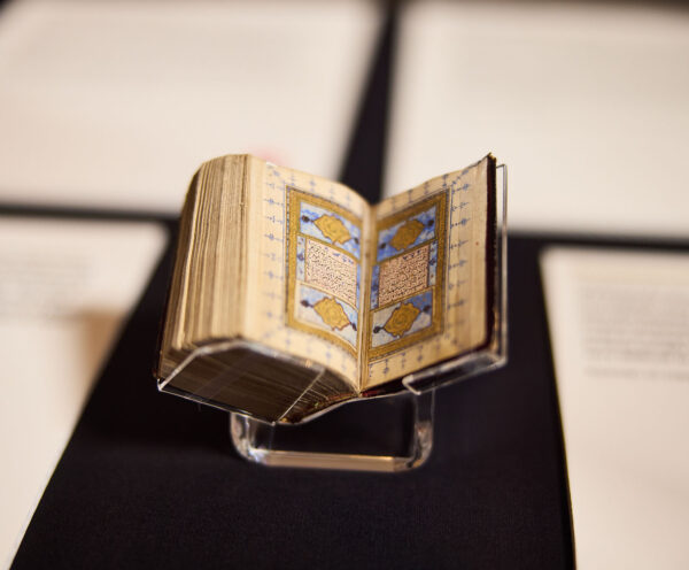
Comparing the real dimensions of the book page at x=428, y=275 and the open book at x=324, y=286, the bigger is the open book.
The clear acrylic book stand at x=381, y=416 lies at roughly forty-three centimetres from the camera.
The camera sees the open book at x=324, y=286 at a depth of thirty-eight centimetres.
